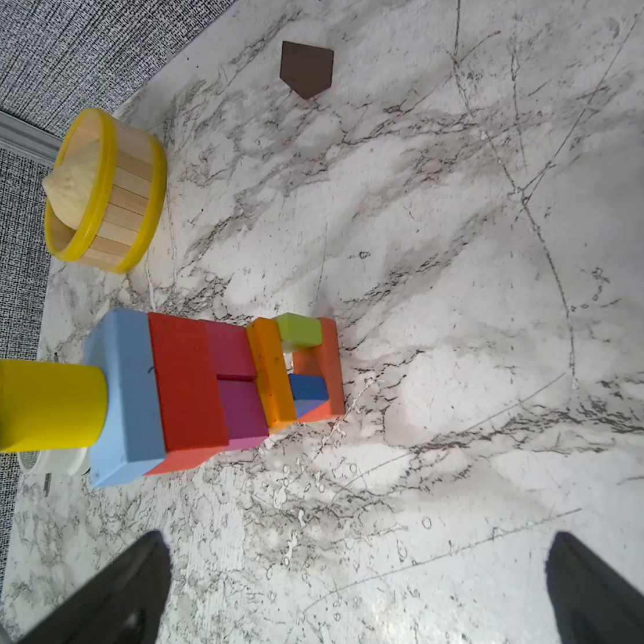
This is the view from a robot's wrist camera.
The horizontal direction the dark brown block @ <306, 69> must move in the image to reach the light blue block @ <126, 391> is left.
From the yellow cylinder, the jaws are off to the right as seen in the photo.
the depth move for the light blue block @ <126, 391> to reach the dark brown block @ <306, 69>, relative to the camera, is farther
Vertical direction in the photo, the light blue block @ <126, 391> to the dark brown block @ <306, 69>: up.
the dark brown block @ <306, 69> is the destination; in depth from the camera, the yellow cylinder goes farther
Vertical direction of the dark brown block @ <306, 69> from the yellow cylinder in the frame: up
